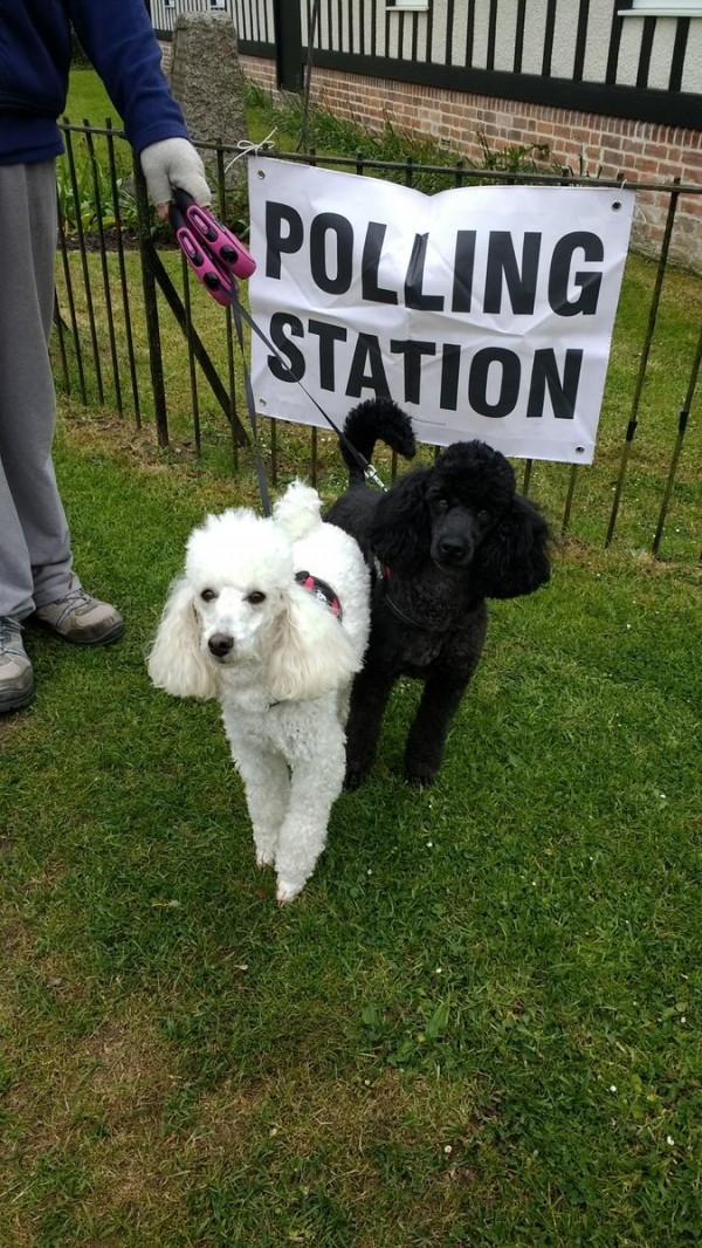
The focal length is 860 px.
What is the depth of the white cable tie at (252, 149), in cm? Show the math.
Endpoints: (224, 173), (277, 128)
Physical span ≈ 30.0 cm
Span in the image = √((277 - 224)² + (173 - 128)²) = 70 px
Depth = focal length · physical span / span in the image = 860 · 30.0 / 70 = 368.6 cm
